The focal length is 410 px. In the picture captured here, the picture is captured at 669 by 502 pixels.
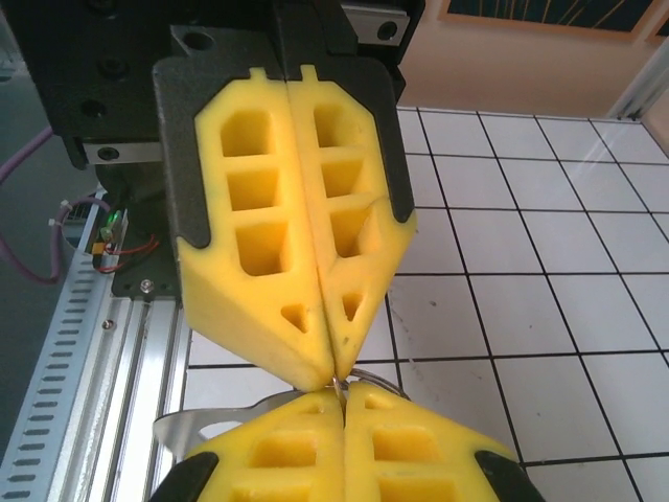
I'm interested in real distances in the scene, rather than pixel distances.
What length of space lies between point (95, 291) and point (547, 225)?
53.6 centimetres

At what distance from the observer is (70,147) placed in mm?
117

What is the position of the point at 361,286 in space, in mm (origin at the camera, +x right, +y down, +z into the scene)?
(5, 6, 84)

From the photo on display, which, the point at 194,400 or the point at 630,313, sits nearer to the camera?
the point at 194,400

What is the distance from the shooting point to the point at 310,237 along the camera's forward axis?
0.270ft

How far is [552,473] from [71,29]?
1.455 ft

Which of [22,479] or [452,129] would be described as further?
[452,129]

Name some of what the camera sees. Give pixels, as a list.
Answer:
- keyring [368,377]

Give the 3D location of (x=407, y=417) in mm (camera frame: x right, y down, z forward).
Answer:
(13, 29, 74)

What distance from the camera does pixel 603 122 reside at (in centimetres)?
68.9

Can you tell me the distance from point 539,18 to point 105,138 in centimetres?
70.8

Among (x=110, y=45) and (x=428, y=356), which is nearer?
(x=110, y=45)

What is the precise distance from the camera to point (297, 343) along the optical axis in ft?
0.26

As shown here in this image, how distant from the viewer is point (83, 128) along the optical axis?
0.11m

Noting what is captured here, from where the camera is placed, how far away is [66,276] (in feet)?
1.36

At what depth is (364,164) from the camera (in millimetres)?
90

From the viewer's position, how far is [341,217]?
0.09 m

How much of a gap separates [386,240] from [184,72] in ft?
0.17
